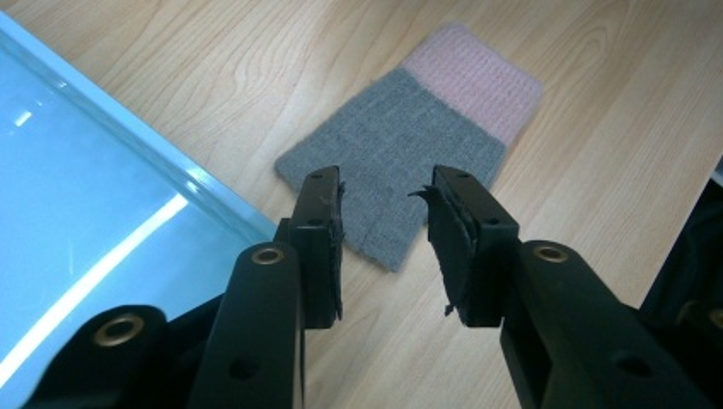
- Depth estimate for the spot at (478,259), please. Give it in inches. Number only.
= 3.2
- How far back is the spot at (127,23) relative to the spot at (451,263), as seen by the camera (inches)? Number only.
= 5.4
- Depth estimate for the spot at (41,133), please. Give it in inches. Number only.
= 8.1
- Estimate the distance between the camera and the spot at (236,99). Give it in inches. Number only.
= 8.8
